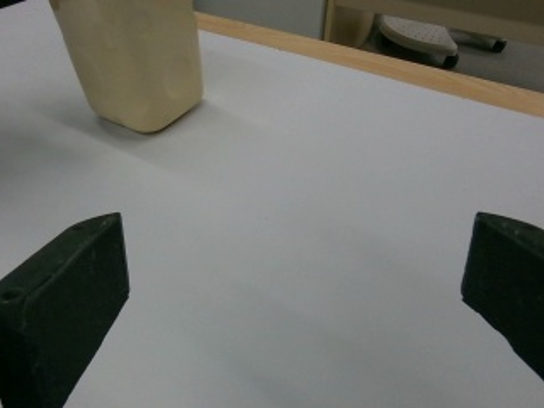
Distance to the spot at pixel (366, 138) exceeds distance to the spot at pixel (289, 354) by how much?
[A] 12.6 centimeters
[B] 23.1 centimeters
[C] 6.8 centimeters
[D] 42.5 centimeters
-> A
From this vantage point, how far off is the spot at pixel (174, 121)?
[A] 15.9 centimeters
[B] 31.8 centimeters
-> B
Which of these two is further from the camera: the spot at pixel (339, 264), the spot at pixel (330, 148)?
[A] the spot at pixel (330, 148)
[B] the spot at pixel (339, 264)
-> A
